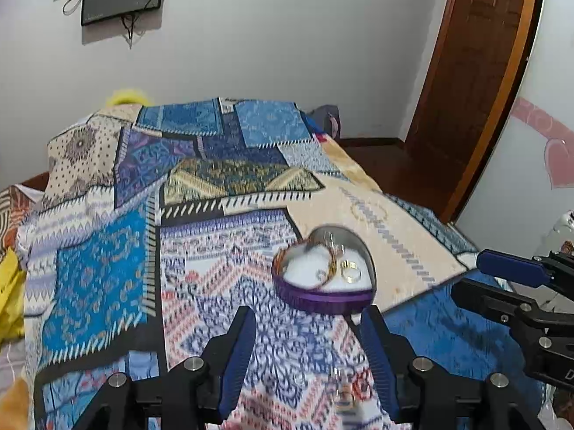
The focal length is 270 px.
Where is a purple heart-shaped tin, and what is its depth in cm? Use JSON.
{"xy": [323, 300], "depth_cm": 23.3}
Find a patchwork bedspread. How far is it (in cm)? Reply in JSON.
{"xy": [103, 269], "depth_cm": 25.6}
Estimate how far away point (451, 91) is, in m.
1.518
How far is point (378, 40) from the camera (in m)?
1.381
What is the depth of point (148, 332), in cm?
18.6
